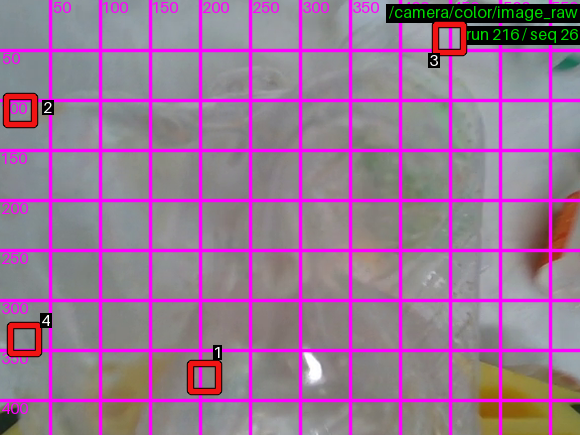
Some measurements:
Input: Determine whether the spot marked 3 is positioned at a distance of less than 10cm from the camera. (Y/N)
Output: N.
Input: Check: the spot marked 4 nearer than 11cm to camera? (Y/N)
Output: N.
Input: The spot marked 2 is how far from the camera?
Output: 16.6cm.
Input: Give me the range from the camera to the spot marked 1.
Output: 8.2cm.
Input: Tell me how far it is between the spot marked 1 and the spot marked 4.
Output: 12.4cm.
